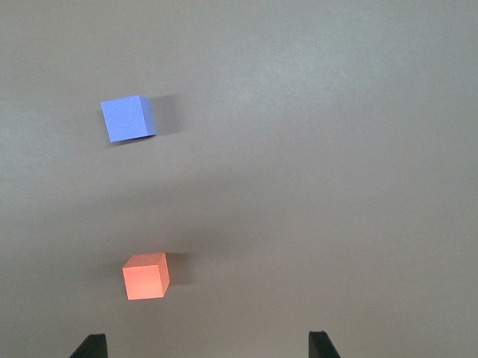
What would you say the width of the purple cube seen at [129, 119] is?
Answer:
around 7.6 centimeters
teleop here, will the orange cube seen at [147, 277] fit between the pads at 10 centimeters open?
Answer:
yes
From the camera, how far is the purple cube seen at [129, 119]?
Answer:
around 50.9 centimeters
